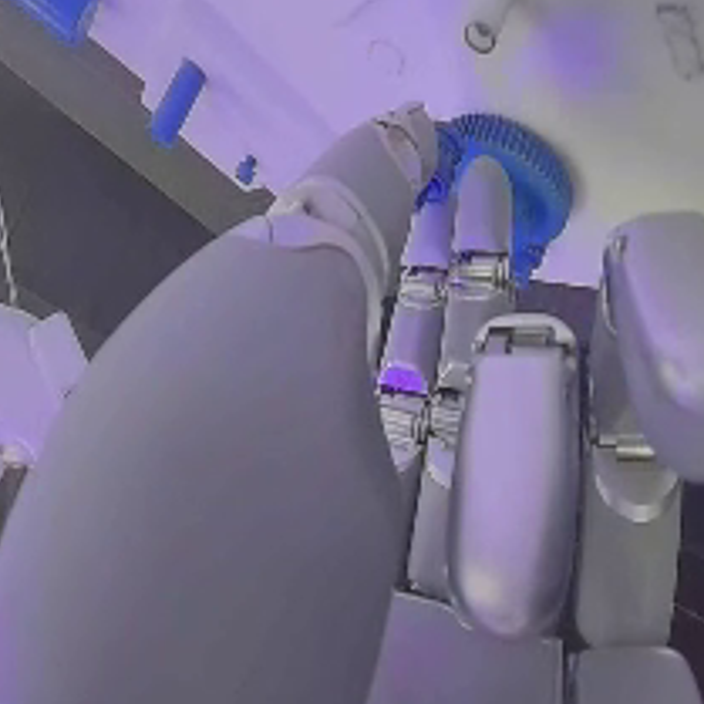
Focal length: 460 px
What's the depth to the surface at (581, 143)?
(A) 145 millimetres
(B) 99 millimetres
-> A
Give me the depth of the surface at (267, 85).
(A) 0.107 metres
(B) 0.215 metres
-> B
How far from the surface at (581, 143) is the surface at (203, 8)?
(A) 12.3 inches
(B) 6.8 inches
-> B
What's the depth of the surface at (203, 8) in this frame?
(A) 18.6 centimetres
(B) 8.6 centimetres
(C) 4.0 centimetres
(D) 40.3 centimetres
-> A
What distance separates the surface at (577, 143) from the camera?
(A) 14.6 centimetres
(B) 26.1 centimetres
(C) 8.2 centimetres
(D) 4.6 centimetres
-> A
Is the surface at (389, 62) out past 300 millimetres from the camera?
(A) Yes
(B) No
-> B
